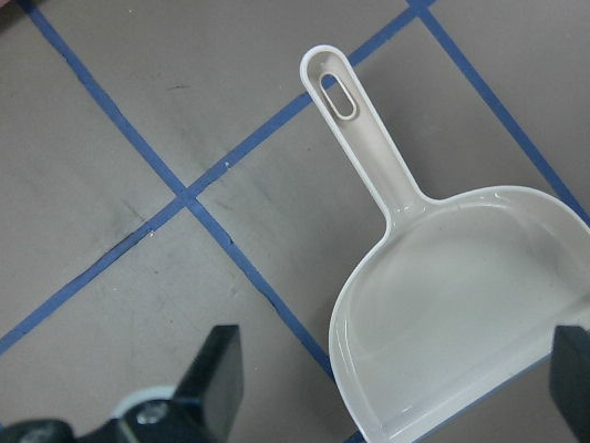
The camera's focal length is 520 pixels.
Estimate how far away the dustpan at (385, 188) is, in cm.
41.2
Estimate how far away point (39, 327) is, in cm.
41.1
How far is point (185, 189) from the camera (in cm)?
41.0
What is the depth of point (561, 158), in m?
0.418
